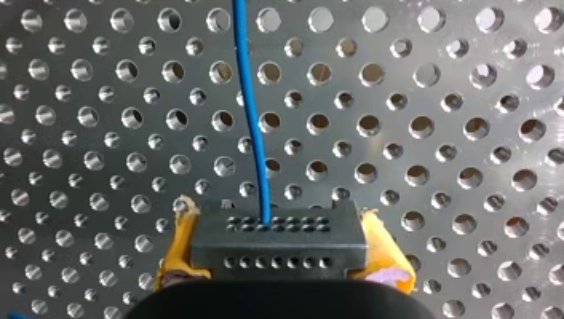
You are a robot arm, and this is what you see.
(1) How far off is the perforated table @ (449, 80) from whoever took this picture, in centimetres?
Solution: approx. 18 centimetres
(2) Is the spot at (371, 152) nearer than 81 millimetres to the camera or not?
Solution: no
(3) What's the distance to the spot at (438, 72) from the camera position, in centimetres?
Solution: approx. 18 centimetres
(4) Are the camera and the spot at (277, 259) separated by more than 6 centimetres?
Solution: yes
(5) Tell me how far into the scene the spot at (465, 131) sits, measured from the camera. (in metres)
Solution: approx. 0.19 metres
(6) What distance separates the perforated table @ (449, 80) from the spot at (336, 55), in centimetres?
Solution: approx. 4 centimetres
